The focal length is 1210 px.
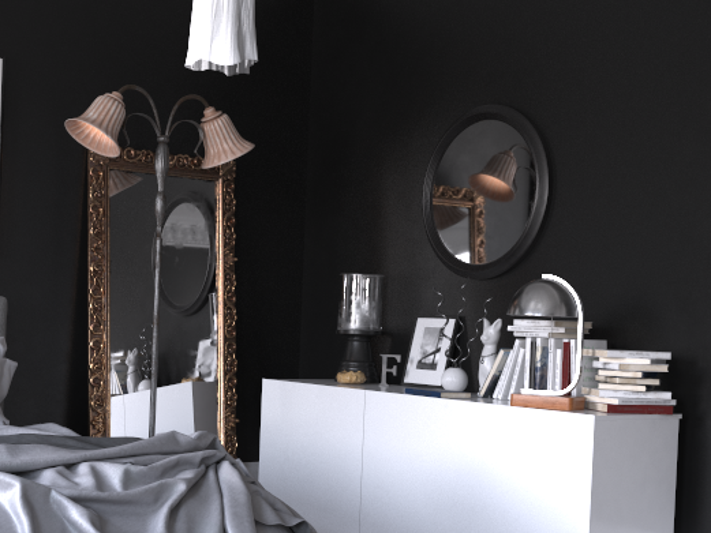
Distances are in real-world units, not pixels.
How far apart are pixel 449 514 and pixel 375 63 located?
9.57 feet

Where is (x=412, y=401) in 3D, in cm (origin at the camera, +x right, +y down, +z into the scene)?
(28, 66, 593)

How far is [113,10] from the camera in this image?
6.96 metres

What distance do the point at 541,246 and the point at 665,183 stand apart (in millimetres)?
769

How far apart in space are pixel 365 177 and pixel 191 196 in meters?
1.05

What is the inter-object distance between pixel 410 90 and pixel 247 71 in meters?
4.02

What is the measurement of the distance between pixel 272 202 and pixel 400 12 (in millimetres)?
1390

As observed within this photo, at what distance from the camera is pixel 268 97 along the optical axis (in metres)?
7.63

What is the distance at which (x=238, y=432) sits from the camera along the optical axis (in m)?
7.46

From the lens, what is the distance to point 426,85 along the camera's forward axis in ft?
22.9

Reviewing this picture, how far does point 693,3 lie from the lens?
5.65m

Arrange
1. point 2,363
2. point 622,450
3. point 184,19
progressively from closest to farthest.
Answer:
point 622,450 < point 2,363 < point 184,19

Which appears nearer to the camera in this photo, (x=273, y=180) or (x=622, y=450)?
(x=622, y=450)

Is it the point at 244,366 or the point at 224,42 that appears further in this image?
the point at 244,366

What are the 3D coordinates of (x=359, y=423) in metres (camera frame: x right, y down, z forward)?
(0.02, 0.81, 6.23)

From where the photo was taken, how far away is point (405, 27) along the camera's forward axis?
716cm

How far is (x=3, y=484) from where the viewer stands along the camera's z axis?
12.3 feet

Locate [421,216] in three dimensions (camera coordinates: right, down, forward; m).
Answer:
(0.36, -0.28, 6.95)

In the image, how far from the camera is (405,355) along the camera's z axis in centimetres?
698

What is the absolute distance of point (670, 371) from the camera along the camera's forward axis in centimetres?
560

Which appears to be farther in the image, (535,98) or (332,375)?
(332,375)

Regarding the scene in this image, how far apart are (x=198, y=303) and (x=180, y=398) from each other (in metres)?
0.58

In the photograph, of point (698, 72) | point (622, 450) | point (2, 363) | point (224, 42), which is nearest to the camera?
point (224, 42)
